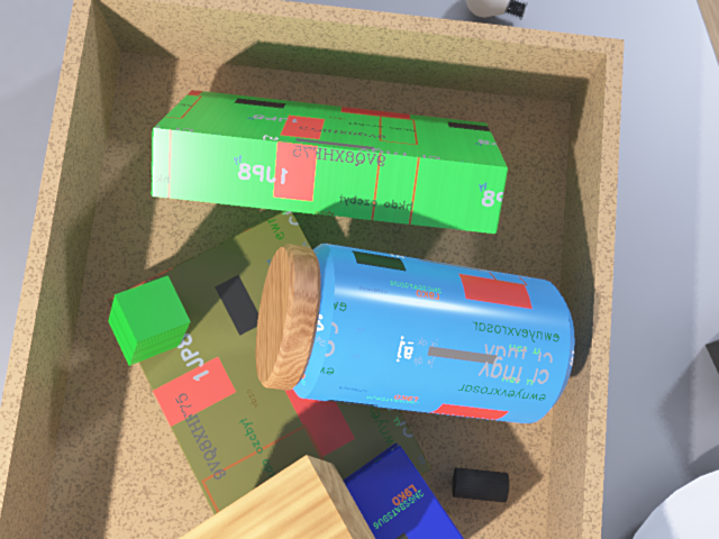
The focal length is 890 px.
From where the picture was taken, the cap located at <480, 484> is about 19.5 inches away.
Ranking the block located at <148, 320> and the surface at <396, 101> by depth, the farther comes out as the surface at <396, 101>.
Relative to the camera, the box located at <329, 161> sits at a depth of 17.6 inches.
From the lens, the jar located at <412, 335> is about 16.2 inches away.
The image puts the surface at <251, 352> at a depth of 19.7 inches.
